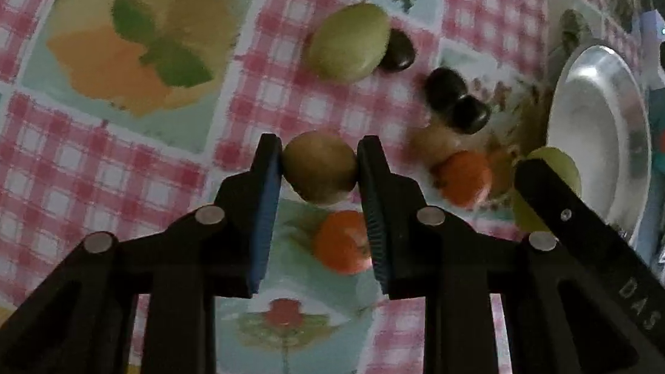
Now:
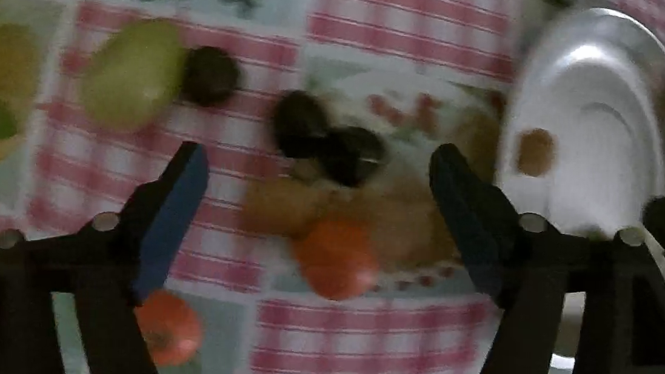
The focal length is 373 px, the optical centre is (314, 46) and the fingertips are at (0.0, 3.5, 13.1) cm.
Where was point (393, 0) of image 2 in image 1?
[486, 18]
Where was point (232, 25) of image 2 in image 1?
[399, 16]
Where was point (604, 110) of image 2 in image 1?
[591, 113]
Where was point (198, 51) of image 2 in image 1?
[393, 32]
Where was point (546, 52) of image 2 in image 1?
[571, 67]
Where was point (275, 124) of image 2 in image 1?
[425, 88]
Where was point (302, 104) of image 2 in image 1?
[454, 78]
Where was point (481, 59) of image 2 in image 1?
[528, 65]
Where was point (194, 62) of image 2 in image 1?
[392, 40]
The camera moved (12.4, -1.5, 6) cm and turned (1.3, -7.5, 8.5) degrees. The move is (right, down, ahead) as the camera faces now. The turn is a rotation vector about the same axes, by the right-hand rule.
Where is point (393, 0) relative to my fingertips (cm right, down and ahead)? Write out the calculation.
Match in image 1: (486, 18)
Lens distortion: too large to triangulate
Depth ≈ 19.6 cm
Right of the camera = (x - centre x) * depth / focal length = (393 - 314) * 19.6 / 373 = 4.2 cm
Down from the camera = (y - centre y) * depth / focal length = (0 - 46) * 19.6 / 373 = -2.4 cm
Offset = (right, down, depth) - fingertips = (4.2, -2.4, 19.6) - (0.0, 3.5, 13.1) = (4.2, -5.9, 6.5) cm
Is that point where the fingertips would close? no
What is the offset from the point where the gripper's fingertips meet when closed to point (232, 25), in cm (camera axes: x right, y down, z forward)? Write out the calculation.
Match in image 1: (399, 16)
Lens distortion: small
Without the rotation = (399, 16) rotated by (-1.3, 7.5, -8.5) degrees = (447, 7)
Disparity in x = 447 - 232 = 215 px
Pixels from centre = 447 - 314 = 133 px
Depth = (focal length * move right - pixels from centre * move ahead) / disparity = (373 * 12.4 - 133 * 6) / 215 = (4625.2 - 798) / 215 = 3827.2 / 215 = 17.8 cm
Right of the camera = (x - centre x) * depth / focal length = (232 - 314) * 17.8 / 373 = -3.9 cm
Down from the camera = (y - centre y) * depth / focal length = (25 - 46) * 17.8 / 373 = -1.0 cm
Offset = (right, down, depth) - fingertips = (-3.9, -1.0, 17.8) - (0.0, 3.5, 13.1) = (-3.9, -4.5, 4.7) cm
Is that point where the fingertips would close? no
